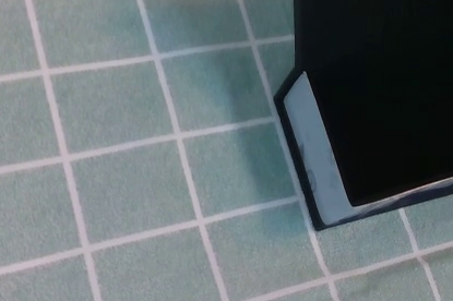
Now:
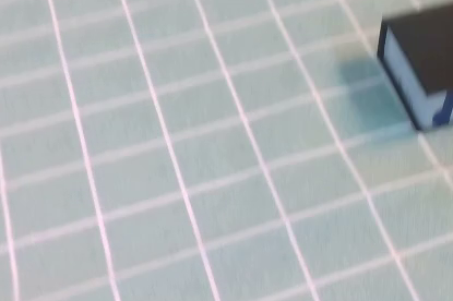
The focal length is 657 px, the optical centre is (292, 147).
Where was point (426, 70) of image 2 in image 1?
[337, 152]
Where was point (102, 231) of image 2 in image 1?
out of view
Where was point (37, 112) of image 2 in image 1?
out of view
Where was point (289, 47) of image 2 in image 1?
[149, 47]
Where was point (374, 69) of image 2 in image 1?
[263, 105]
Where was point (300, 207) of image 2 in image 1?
out of view
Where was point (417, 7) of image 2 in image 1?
hidden
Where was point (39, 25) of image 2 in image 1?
out of view
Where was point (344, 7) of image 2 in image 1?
out of view
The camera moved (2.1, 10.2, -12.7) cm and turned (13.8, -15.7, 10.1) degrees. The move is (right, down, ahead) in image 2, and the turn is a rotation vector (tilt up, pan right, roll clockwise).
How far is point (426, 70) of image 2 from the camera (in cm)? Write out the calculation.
Match in image 1: (337, 152)
Lens distortion: small
Corrected for the turn = (337, 152) rotated by (-13.8, 15.7, -10.1) degrees = (546, 293)
Disparity in y = 293 - 70 = 223 px
Pixels from centre = 293 - 147 = 146 px
Depth = (focal length * move down - pixels from centre * move ahead) / disparity = (657 * 10.2 - 146 * (-12.7)) / 223 = (6701.4 - (-1854.2)) / 223 = 8555.6 / 223 = 38.4 cm
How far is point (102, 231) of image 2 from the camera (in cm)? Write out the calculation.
Match in image 1: out of view, so can't triangulate
Estimated depth: about 36.8 cm
